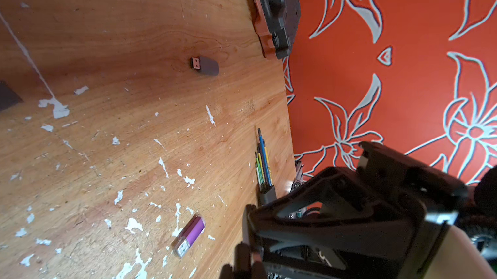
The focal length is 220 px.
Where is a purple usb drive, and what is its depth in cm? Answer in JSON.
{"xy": [194, 228], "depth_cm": 26.3}
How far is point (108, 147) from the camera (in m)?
0.180
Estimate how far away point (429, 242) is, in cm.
12.5
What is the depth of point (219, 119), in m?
0.326
